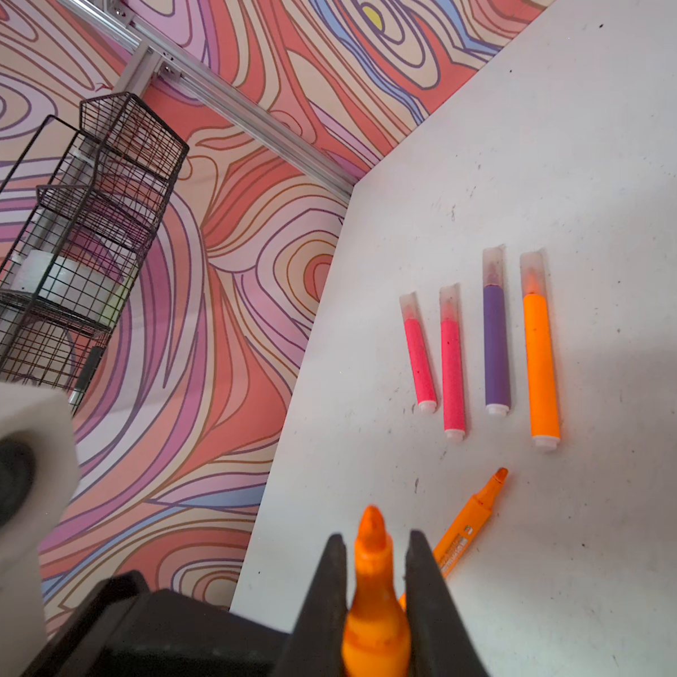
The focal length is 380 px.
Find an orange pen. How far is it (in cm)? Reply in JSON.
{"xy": [537, 330], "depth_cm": 24.9}
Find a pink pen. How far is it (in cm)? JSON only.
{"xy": [447, 294], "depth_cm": 34.3}
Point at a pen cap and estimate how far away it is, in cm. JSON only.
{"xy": [534, 257], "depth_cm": 28.0}
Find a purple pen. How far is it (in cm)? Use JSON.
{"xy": [496, 356], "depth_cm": 27.1}
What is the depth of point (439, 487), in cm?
28.5
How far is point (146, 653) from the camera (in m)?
0.10
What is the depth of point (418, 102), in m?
0.58
